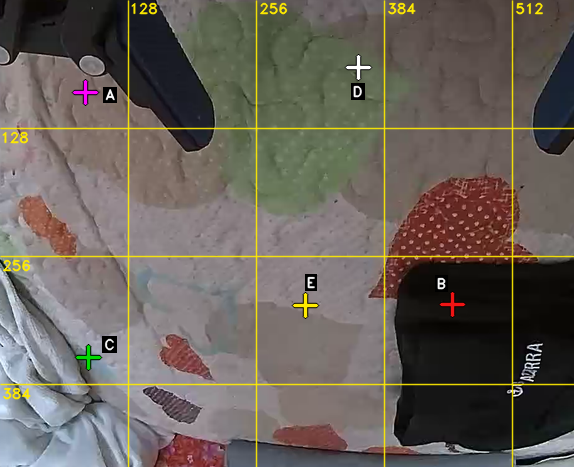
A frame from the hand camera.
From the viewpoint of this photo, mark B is seventeen centimetres away.
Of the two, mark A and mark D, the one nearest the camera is mark D.
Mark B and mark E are nine centimetres apart.
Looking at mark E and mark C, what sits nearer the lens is mark E.
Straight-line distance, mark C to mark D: forty centimetres.
